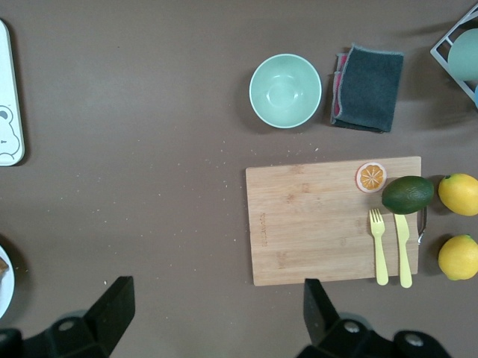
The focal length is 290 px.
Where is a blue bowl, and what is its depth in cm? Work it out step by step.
Location: (286, 87)
Opposite edges: (285, 54), (285, 127)
Size in the image = 127 - 54 = 73 px
Actual size ≈ 12.0 cm
Distance = focal length * actual size / size in the image = 290 * 12.0 / 73 = 47.7 cm
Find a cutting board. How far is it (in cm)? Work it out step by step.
Location: (309, 223)
Opposite edges: (332, 162), (341, 279)
Size in the image = sqrt((341 - 332)^2 + (279 - 162)^2) = 117 px
Actual size ≈ 23.7 cm
Distance = focal length * actual size / size in the image = 290 * 23.7 / 117 = 58.7 cm
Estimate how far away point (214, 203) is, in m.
0.564
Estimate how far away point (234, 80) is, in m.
0.528
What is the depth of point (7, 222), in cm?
57.4
